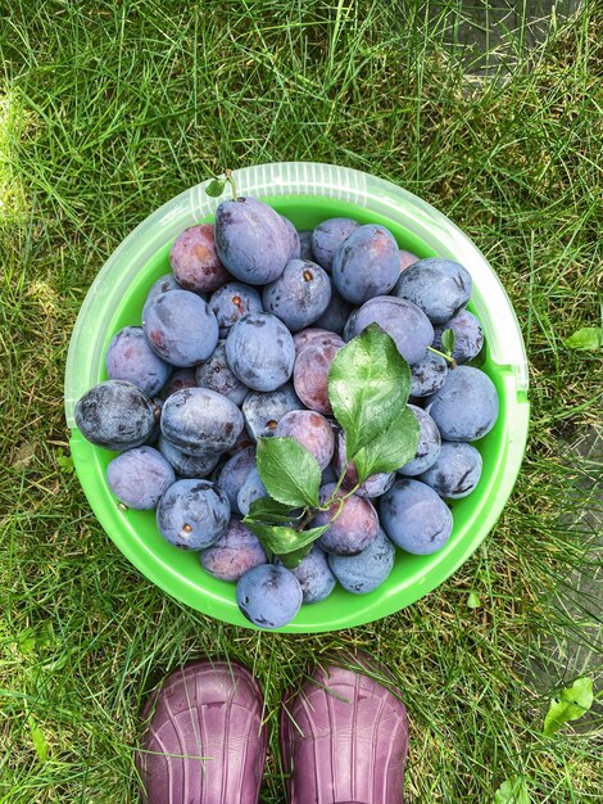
Compute the depth of the green plastic bucket in camera coordinates. Report lengths in mm.
Answer:
779 mm.
Let me know the length of the leafy branch @ column 366, row 445. Report lengths in mm.
Answer:
127 mm.
narrower than 27 mm, the green leaf @ column 368, row 387? Write 1 for yes and 0 for no.
Answer:
0
would the pile of plum @ column 276, row 383 be more than 200 mm across
Write 1 for yes and 0 for no.
Answer:
1
